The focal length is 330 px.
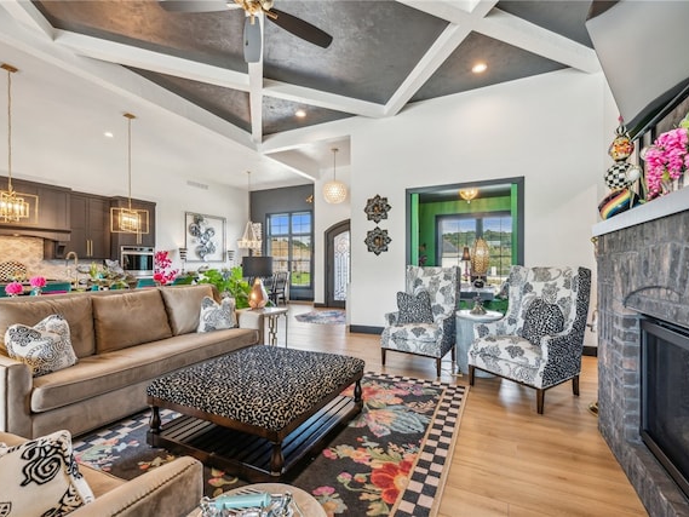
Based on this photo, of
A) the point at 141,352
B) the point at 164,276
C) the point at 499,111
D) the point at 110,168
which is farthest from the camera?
the point at 110,168

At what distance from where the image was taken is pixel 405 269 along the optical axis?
4976mm

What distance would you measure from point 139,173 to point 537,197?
24.8 ft

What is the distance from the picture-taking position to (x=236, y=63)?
3.90 meters

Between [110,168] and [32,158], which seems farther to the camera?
[110,168]

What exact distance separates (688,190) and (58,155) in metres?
8.14

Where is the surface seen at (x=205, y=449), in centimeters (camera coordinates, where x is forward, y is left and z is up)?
(189, 79, -109)

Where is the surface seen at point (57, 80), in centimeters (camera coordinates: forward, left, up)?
(390, 333, 207)

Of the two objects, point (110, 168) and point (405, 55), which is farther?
point (110, 168)

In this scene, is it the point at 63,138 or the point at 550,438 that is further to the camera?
the point at 63,138

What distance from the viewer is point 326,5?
9.65ft

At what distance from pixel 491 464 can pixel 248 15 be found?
11.8ft

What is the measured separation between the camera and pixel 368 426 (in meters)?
2.29

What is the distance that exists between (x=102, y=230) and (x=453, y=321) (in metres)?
6.86

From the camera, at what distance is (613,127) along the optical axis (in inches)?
140

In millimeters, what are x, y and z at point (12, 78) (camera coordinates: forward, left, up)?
(3846, 3778, 2059)

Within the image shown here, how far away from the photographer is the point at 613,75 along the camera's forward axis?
2.21 meters

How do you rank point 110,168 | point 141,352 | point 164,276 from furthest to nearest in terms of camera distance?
point 110,168, point 164,276, point 141,352

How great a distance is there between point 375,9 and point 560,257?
3504mm

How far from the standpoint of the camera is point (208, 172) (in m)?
7.89

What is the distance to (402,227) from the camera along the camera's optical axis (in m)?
4.99

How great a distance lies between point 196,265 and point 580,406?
27.0 ft

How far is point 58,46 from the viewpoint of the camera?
11.3 ft
